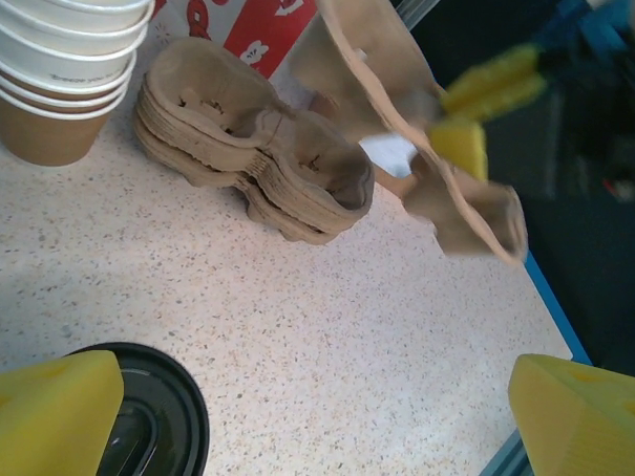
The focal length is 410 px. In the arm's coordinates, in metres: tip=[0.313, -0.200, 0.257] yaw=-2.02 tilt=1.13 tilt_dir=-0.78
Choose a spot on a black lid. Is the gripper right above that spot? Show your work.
Black lid: at (160, 429)
Going straight down, the gripper lands at: (158, 419)
Offset right in the picture ≈ 0.002 m
Offset up in the picture ≈ -0.004 m
Picture right, in the arm's axes = (cos(yaw), sin(yaw)) = (cos(-2.02), sin(-2.02)) = (-0.434, -0.901)
Picture up, in the arm's axes = (-sin(yaw), cos(yaw)) = (0.901, -0.434)
Move = offset right × picture right + offset up × picture up = 0.002 × (-0.434, -0.901) + (-0.004) × (0.901, -0.434) = (-0.004, 0.000) m
Goal = tip + move = (0.313, -0.200) + (-0.004, 0.000) = (0.309, -0.200) m
Distance to move = √((-0.004)² + 0.000²) = 0.004 m
Lined up (within 0.02 m)? 0.004 < 0.02, so yes
